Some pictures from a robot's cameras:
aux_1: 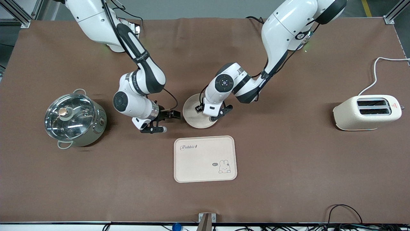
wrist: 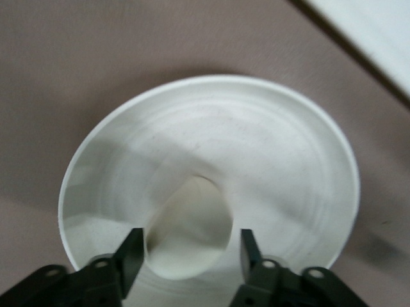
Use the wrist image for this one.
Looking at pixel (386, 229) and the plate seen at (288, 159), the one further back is pixel (386, 229).
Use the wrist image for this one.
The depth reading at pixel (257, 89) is 143mm.
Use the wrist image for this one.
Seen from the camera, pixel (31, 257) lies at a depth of 190mm.
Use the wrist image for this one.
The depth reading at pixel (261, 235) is 193mm.
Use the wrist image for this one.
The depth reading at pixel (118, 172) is 160mm.
